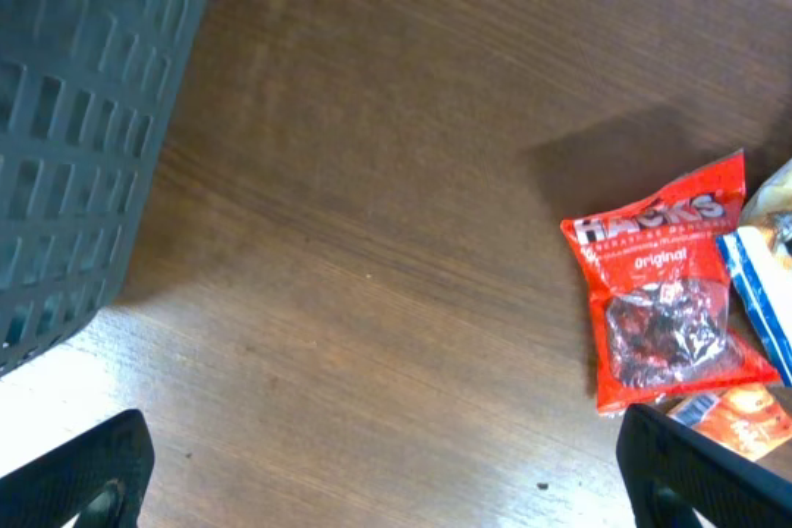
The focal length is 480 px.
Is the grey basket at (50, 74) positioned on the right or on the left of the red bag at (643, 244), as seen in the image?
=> left
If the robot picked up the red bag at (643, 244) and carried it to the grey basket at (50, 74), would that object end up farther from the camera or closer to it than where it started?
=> closer
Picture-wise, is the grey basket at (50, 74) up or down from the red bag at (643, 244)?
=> up
